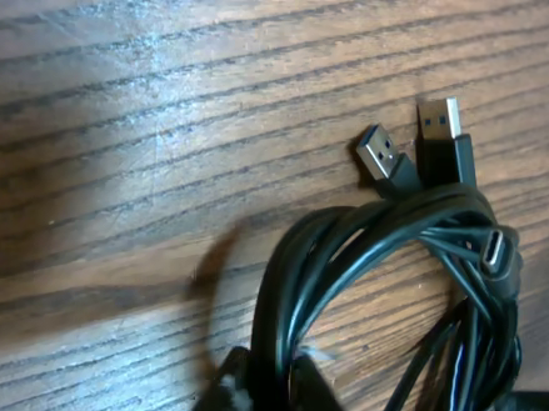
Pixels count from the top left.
How much should the hand move in the plane normal to the approach direction to point right at the silver USB plug @ (440, 124)? Answer: right 5 centimetres, up 4 centimetres
If the gripper moves 3 centimetres in the direction it points, is it still short of the silver USB plug @ (440, 124), or not? Return a boolean. Answer: true
